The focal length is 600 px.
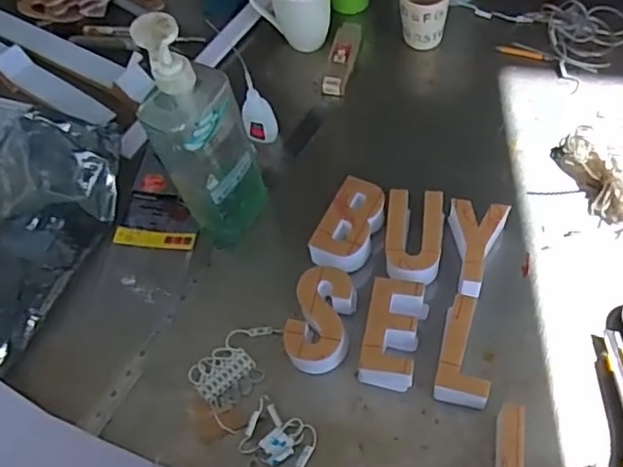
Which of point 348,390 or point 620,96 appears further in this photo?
point 620,96

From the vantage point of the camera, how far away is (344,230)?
712 mm

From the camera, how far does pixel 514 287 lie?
69.0 cm

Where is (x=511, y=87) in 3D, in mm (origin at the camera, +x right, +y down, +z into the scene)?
(291, -211, 841)

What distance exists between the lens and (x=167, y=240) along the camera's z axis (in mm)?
773

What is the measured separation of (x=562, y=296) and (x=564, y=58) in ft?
1.302

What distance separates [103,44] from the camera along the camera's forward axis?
101.2 centimetres

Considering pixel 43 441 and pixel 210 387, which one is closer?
pixel 210 387

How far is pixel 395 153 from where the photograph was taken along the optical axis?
3.268ft

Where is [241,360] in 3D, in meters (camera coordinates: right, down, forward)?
(-0.073, 0.143, 0.684)

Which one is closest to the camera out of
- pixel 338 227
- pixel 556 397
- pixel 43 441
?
pixel 556 397

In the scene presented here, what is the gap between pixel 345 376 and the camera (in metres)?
0.661

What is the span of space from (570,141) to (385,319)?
375 millimetres

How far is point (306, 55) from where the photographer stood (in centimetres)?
92.0

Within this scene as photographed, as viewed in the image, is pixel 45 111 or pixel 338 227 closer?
pixel 338 227

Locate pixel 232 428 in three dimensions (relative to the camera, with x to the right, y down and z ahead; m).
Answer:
(-0.079, 0.208, 0.647)

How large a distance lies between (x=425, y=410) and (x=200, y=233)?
352mm

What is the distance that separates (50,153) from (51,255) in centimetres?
13.2

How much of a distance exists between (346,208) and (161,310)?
0.243 m

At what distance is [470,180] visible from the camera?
3.288 feet

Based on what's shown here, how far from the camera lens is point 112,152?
80.1cm

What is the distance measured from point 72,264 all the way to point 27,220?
0.094m

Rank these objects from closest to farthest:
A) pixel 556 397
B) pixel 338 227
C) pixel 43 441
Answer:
pixel 556 397 → pixel 338 227 → pixel 43 441
